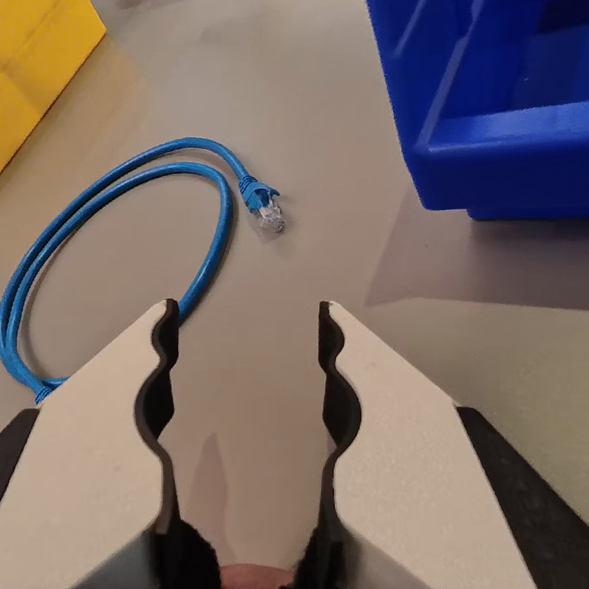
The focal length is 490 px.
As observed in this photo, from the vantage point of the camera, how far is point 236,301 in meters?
0.227

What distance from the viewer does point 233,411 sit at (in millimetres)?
190

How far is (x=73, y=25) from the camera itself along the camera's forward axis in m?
0.509

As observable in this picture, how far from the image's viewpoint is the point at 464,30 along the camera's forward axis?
183 mm

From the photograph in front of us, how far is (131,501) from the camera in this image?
6.9 centimetres

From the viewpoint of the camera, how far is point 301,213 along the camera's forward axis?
245 mm

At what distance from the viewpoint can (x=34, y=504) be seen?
0.067 metres

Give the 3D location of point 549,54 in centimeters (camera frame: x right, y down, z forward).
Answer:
(10.6, -9.9, 23.6)

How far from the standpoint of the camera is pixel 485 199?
0.544ft

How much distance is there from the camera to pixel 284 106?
12.23 inches
